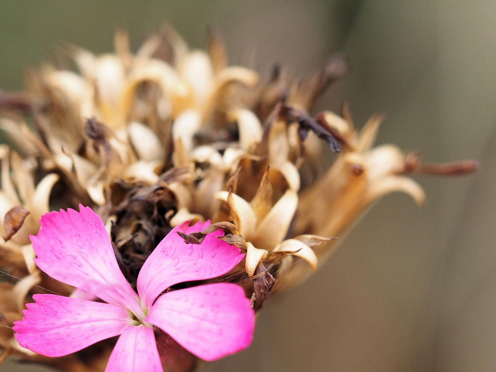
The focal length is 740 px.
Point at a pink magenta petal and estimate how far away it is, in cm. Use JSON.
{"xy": [67, 324], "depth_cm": 5.8}
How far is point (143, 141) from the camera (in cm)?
8.0
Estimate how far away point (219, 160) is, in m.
0.07
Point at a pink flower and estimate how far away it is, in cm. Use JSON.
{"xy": [134, 311], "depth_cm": 6.0}
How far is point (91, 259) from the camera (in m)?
0.06
